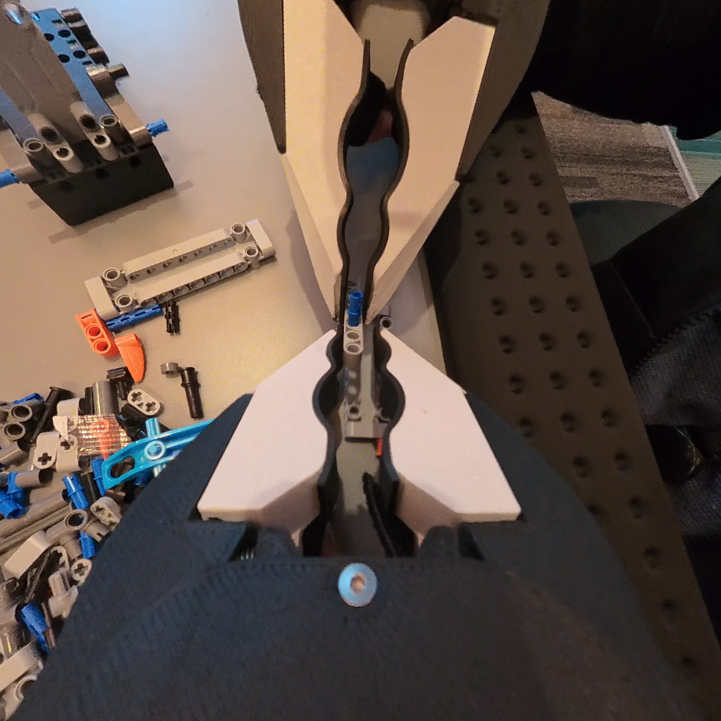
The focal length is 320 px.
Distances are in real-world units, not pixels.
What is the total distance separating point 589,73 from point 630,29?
2.3 cm

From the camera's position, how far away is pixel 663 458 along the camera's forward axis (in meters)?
0.17

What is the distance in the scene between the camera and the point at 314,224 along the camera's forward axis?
0.12 meters

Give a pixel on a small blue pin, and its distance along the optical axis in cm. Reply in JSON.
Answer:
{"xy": [354, 308], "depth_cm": 12.9}

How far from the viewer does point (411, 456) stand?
75mm

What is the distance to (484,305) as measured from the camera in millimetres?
169

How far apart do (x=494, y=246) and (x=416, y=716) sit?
192 millimetres

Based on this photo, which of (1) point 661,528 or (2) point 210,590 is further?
(1) point 661,528

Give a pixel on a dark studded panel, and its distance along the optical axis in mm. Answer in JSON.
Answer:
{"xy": [546, 355], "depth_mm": 166}

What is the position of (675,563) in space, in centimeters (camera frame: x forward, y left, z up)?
(14.6, -14.7, -9.5)

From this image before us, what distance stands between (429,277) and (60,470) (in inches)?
7.86

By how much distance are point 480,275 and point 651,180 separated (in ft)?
5.84

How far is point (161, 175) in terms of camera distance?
0.17m

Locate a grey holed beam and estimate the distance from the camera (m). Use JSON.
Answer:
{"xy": [354, 382], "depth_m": 0.151}

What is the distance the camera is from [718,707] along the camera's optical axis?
5.17 inches

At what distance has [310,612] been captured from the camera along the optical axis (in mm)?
45

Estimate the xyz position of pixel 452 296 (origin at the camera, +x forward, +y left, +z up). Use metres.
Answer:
(0.174, -0.051, 0.035)

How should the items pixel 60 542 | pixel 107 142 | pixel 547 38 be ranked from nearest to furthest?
pixel 60 542
pixel 107 142
pixel 547 38

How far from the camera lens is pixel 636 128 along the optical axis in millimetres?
1401

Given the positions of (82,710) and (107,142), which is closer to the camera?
(82,710)
